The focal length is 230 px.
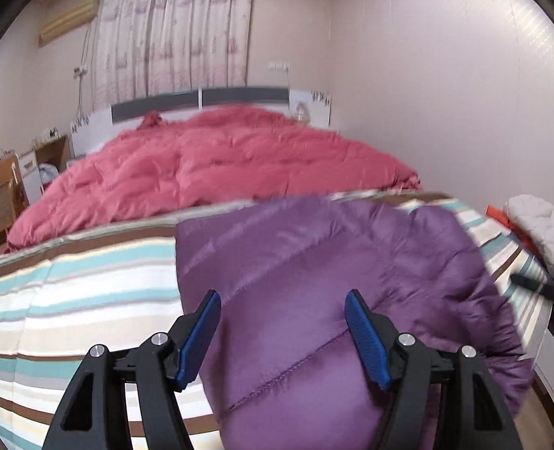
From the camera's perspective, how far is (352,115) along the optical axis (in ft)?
6.773

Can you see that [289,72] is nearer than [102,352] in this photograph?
No

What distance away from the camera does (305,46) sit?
6.576 ft

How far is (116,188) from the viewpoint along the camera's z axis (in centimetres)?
62.5

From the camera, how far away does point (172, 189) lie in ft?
2.180

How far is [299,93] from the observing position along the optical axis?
220.9 cm

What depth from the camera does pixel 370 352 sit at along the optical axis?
7.9 centimetres

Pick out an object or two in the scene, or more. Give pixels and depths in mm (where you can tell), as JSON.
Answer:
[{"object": "grey headboard", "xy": [207, 98], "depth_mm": 1931}, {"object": "purple quilted jacket", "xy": [319, 266]}, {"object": "crumpled red duvet", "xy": [225, 158], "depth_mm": 807}, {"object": "striped bed sheet", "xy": [76, 285]}]

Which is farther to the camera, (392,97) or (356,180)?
(392,97)

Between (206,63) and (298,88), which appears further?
(298,88)

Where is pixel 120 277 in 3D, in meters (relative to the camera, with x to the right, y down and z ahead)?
(-0.226, 0.073, 0.270)

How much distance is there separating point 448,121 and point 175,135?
71.37 inches

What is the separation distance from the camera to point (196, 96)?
1884 mm

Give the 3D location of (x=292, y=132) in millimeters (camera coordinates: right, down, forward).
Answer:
(86, -512, 1196)

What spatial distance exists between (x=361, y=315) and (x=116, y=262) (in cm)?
35.2

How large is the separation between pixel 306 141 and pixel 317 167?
32.0cm

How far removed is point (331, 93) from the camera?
230.3cm

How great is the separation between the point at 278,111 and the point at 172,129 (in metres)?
1.159
